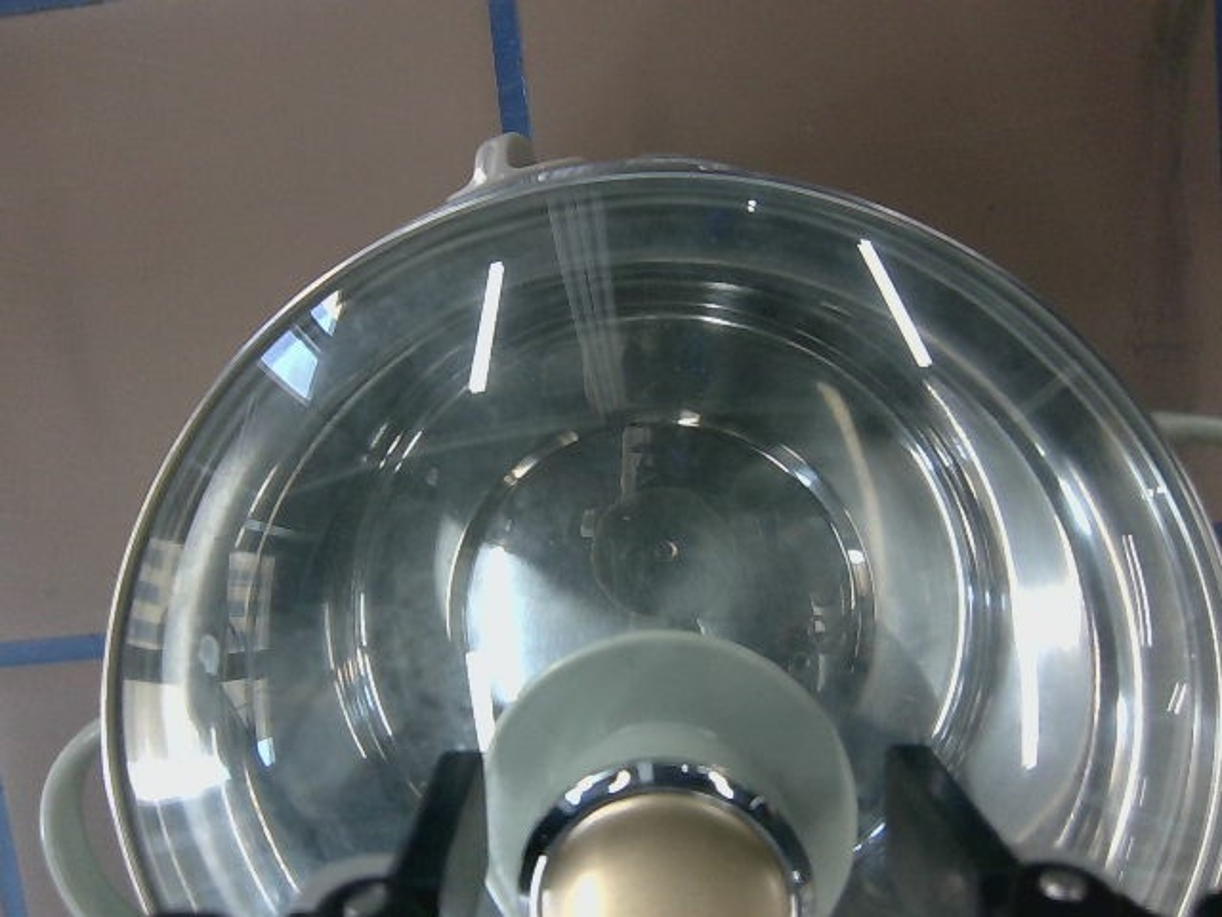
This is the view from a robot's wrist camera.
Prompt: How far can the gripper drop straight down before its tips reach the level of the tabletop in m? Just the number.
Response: 0.161

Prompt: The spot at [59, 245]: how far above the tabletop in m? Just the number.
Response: 0.000

